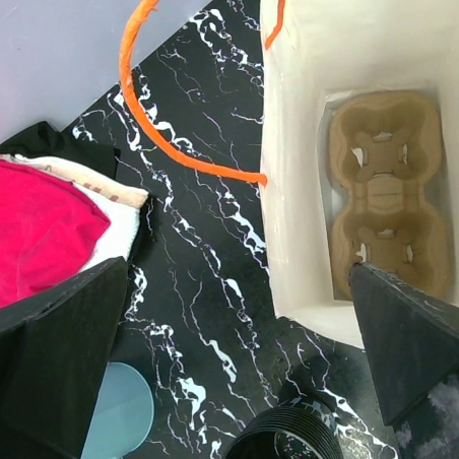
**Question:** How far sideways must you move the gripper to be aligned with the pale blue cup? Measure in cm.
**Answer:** 12.4 centimetres left

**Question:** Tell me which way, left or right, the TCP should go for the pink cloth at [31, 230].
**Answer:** Left

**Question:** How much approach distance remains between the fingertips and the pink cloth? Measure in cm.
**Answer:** Approximately 22.5 centimetres

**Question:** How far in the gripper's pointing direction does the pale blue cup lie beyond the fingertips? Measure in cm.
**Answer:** Approximately 3.2 centimetres

